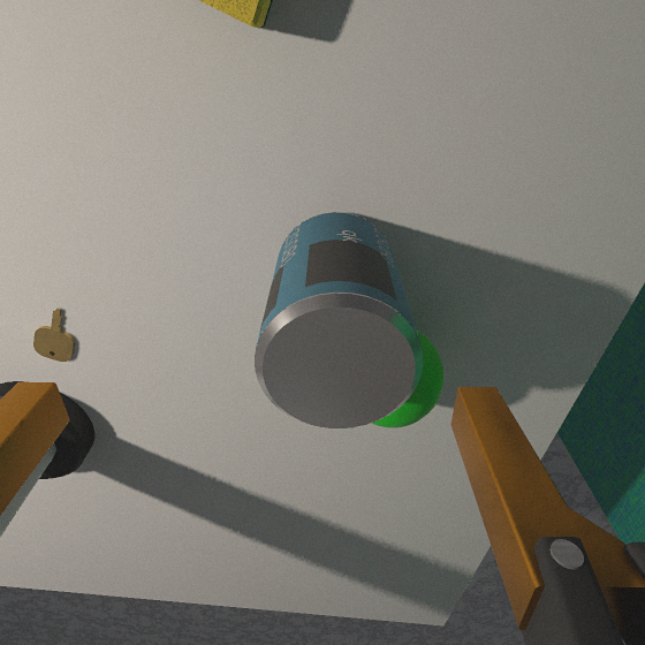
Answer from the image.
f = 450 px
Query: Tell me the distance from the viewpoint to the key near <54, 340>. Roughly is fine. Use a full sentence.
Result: The distance from the camera to the key near <54, 340> is 13 inches.
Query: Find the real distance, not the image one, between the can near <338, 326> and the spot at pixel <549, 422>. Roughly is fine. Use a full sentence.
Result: distance from the can near <338, 326> to the spot at pixel <549, 422> is roughly 10 inches
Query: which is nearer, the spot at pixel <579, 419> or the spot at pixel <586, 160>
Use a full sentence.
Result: Of the spot at pixel <579, 419> and the spot at pixel <586, 160>, the lower depth value goes to the spot at pixel <586, 160>.
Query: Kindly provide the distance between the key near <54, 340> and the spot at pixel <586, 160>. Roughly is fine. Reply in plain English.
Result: Straight-line distance, the key near <54, 340> to the spot at pixel <586, 160>: 14 inches.
